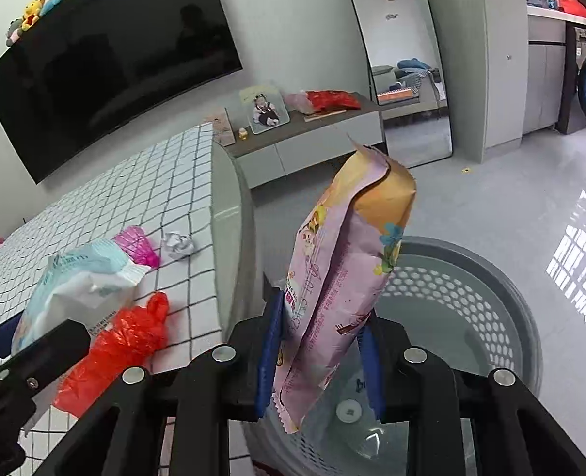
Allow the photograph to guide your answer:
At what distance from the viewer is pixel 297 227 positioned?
1401 mm

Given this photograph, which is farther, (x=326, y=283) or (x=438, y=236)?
(x=438, y=236)

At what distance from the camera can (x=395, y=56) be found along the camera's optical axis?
120.7cm

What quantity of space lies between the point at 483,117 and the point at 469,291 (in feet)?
4.615

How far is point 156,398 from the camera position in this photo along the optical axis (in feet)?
0.217

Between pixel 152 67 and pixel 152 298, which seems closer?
pixel 152 298

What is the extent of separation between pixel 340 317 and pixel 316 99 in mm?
1430

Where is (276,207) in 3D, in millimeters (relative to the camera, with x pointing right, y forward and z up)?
(-87, 1552, 157)

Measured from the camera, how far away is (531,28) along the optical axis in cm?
90.6

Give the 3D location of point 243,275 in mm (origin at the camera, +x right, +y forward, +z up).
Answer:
(-53, 309, -39)

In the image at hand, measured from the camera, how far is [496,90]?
1101 mm

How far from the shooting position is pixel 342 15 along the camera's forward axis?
3.786 ft

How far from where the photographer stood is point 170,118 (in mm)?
1358

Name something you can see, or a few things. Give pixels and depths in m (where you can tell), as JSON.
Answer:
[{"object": "wipes pack", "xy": [84, 287]}, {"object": "pink snack pouch", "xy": [346, 287], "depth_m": 0.087}, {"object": "basket", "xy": [462, 311], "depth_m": 0.294}]

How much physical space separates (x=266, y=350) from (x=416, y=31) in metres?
1.617

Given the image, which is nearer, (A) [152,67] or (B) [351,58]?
(A) [152,67]

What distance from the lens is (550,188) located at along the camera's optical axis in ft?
3.644

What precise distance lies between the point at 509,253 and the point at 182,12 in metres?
1.761
